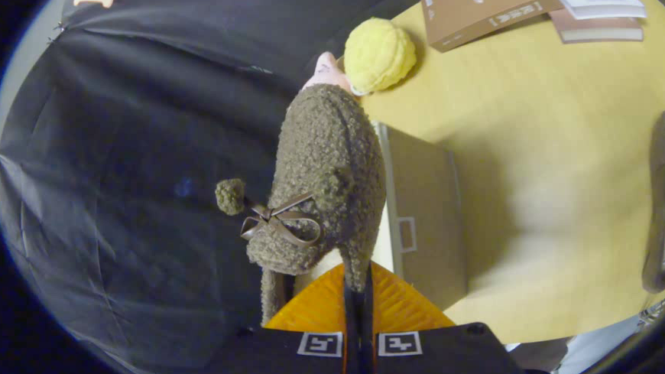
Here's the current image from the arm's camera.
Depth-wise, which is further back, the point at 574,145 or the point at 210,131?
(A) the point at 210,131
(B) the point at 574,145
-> (A)
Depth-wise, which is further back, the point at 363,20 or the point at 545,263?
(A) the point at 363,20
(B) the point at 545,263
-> (A)
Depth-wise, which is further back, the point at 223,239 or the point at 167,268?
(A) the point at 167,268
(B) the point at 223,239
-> (B)
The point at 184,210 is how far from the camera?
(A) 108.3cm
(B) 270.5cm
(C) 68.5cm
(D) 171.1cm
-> (C)
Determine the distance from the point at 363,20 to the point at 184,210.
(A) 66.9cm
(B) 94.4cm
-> (B)
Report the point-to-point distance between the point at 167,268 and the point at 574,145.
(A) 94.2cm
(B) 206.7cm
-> (A)
